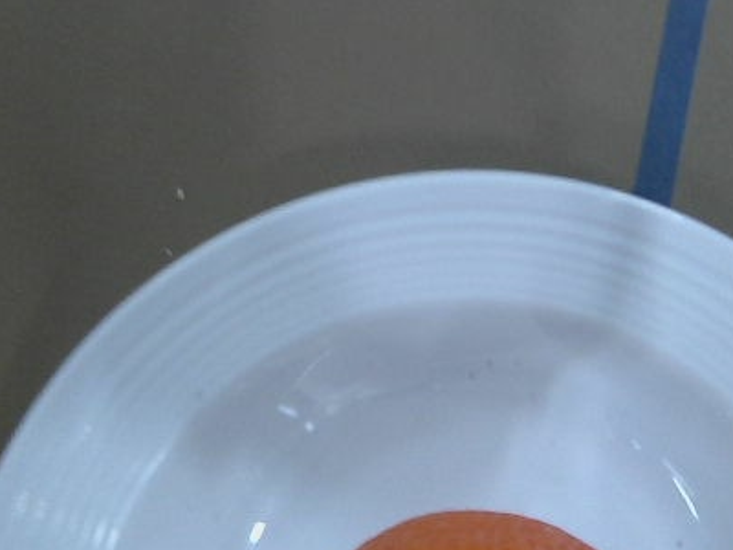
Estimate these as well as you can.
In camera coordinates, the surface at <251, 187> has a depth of nineteen centimetres.
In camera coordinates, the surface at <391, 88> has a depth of nineteen centimetres.
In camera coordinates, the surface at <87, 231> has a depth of nineteen centimetres.
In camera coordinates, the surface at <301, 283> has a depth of seventeen centimetres.
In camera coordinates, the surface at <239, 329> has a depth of eighteen centimetres.
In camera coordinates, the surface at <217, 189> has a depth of nineteen centimetres.
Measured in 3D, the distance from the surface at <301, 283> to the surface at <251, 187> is three centimetres.
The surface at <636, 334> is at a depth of eighteen centimetres.
